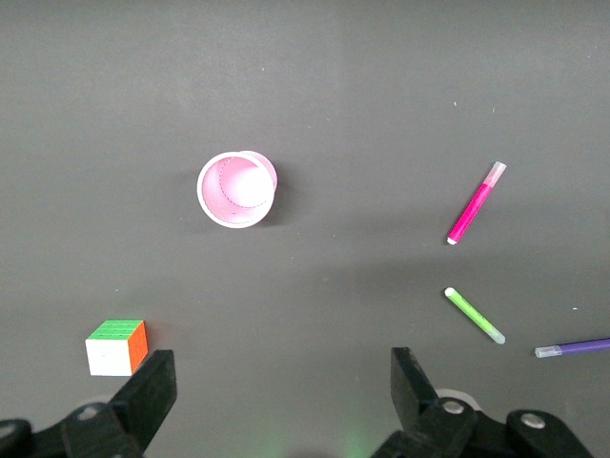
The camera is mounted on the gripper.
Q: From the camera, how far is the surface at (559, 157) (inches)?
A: 20.6
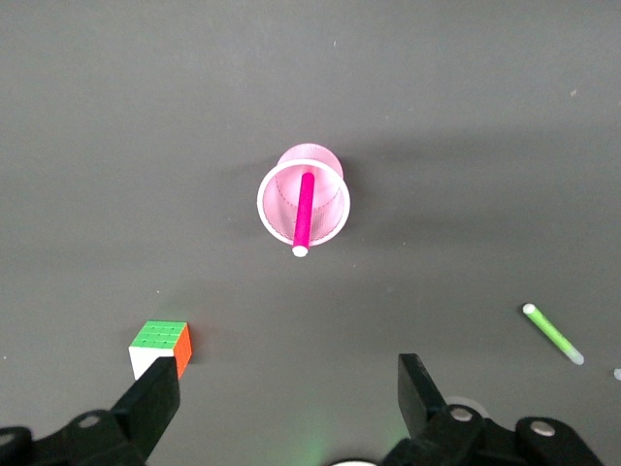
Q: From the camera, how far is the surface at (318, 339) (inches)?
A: 21.9
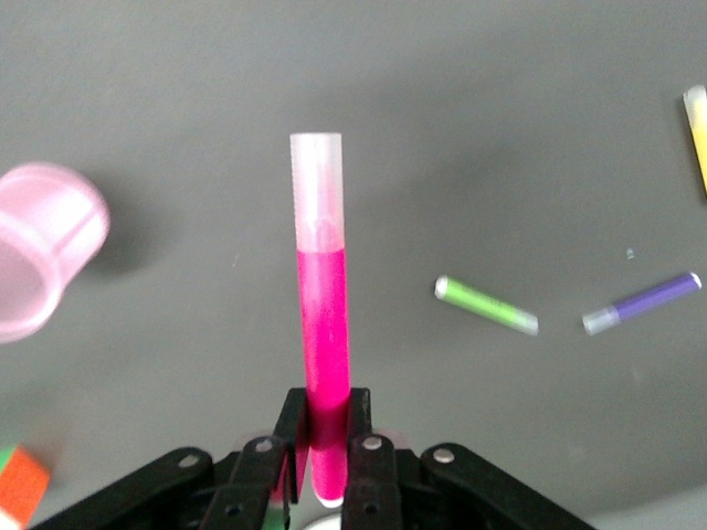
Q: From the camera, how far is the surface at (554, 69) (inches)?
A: 13.8
